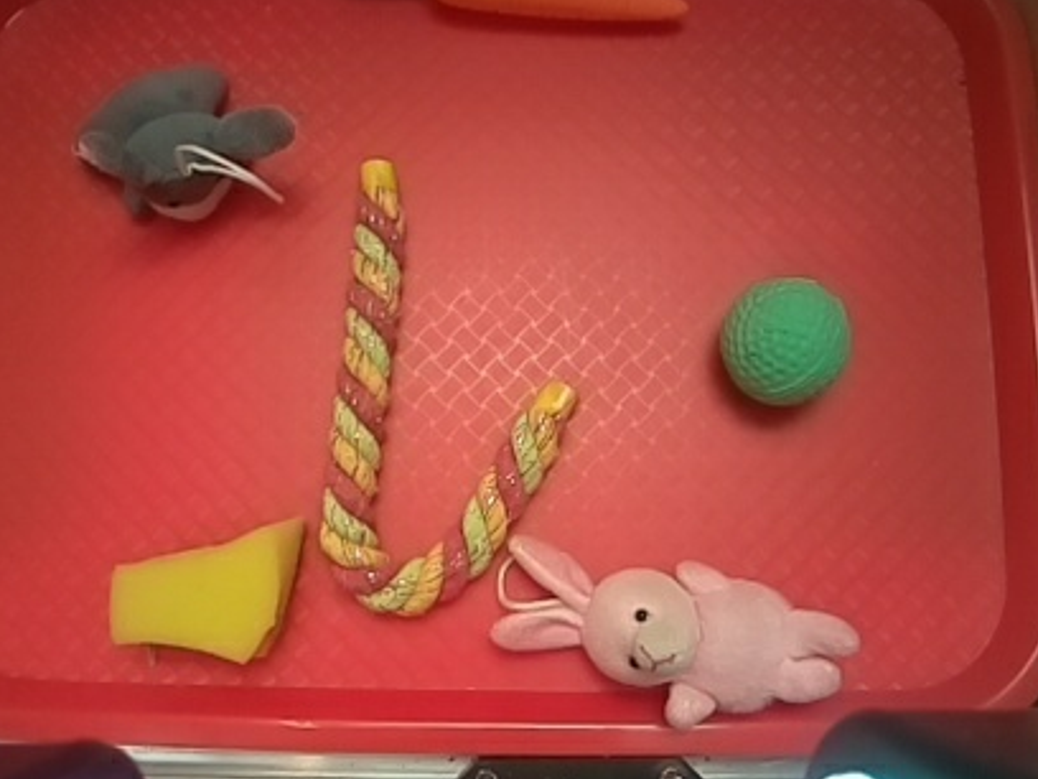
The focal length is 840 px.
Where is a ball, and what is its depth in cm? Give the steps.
Location: (787, 342)
Edges: (721, 342), (851, 342)
Size in pixels = 851 - 721 = 130 px
True size ≈ 4.1 cm
Depth = focal length × true size / size in pixels = 840 × 4.1 / 130 = 26.5 cm
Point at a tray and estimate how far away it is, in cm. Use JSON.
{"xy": [754, 148], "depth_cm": 30.3}
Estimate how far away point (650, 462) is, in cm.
29.4
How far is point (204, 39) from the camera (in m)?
0.309
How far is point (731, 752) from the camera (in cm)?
27.3
